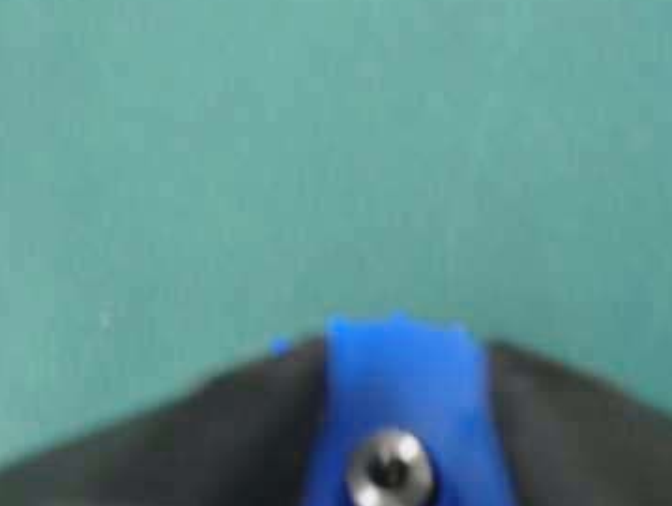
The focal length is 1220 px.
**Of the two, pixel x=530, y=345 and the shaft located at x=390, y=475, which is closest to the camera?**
the shaft located at x=390, y=475

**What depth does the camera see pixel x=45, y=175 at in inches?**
about 9.4 inches

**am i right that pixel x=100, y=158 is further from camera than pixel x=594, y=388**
yes

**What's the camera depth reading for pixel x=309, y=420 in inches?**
about 5.8 inches

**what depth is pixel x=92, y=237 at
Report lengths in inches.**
about 9.2 inches

